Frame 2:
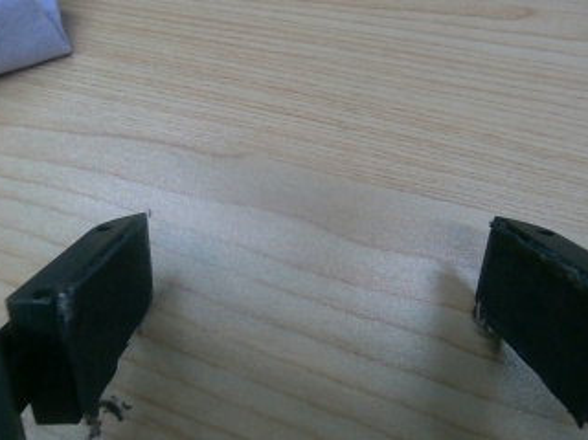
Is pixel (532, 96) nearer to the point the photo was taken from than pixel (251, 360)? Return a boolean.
false
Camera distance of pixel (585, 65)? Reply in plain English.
Maybe 14.4 cm.
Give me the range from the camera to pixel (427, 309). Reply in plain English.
Depth: 10.1 cm.
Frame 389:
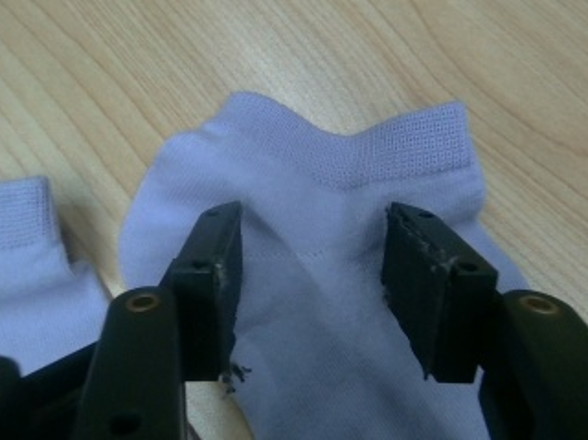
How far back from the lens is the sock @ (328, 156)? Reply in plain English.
I'd estimate 10.0 cm.
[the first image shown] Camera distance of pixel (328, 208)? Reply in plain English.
Estimated at 11.3 cm.
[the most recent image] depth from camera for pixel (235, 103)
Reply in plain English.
Estimated at 10.3 cm.
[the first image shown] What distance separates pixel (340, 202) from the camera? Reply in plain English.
Somewhere near 11.4 cm.
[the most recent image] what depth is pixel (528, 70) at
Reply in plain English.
Roughly 12.9 cm from the viewpoint.
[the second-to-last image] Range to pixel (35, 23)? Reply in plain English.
Depth: 12.7 cm.
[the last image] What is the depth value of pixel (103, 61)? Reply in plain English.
Its depth is about 12.5 cm.
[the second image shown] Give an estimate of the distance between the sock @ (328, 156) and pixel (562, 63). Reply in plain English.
The distance is about 9.0 cm.
